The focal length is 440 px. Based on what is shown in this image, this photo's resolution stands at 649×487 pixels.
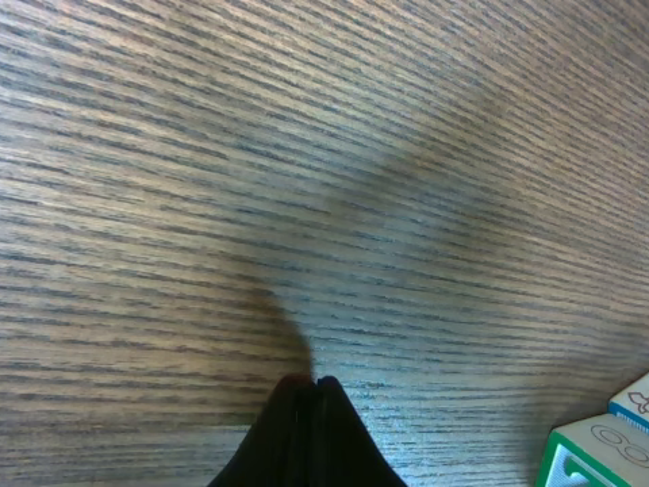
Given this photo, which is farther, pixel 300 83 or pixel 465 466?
pixel 465 466

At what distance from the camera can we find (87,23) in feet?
0.21

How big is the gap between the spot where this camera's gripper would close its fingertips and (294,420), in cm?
2.0

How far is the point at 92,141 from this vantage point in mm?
69

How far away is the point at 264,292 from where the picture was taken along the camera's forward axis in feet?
0.29

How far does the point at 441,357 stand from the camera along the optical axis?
0.381 ft

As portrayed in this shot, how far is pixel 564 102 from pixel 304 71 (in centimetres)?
7.0

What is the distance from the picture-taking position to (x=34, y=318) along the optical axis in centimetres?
7.2

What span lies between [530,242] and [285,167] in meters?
0.07

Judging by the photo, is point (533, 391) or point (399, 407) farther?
point (533, 391)

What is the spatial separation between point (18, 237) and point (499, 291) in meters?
0.11

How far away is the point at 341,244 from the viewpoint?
94mm

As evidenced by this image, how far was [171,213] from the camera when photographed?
0.08m

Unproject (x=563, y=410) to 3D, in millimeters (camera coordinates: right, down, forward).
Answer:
(80, 56, 149)

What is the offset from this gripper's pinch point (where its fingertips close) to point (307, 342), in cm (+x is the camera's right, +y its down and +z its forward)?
(0.0, -1.2, 0.2)

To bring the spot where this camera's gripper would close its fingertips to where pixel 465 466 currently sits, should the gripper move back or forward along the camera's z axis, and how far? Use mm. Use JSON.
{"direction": "forward", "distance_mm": 39}

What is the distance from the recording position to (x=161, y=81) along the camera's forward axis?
71mm

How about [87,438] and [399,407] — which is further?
[399,407]

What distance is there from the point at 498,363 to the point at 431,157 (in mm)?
66

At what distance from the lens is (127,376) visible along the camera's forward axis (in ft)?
0.27

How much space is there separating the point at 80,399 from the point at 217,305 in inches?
1.17

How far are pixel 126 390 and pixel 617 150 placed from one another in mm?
138

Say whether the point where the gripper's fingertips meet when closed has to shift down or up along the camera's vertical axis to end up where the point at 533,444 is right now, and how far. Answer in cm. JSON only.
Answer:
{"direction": "down", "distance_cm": 3.3}

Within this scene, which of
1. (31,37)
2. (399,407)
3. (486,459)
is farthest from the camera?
(486,459)

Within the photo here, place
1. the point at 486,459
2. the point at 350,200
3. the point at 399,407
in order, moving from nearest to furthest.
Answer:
1. the point at 350,200
2. the point at 399,407
3. the point at 486,459

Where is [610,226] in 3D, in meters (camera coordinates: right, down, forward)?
(0.085, -0.005, 0.132)

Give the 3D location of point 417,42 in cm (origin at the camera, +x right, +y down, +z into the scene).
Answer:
(1.9, -4.0, 8.9)
